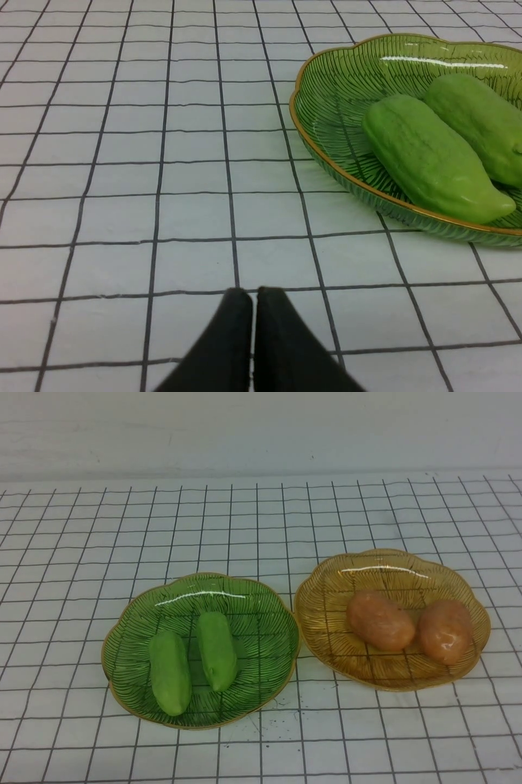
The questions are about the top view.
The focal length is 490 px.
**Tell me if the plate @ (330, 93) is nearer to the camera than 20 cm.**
nope

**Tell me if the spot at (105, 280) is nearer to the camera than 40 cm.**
yep

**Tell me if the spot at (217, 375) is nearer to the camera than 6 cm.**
nope

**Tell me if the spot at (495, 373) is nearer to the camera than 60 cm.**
yep

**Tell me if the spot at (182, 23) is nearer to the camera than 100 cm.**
yep

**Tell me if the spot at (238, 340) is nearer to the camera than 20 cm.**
yep

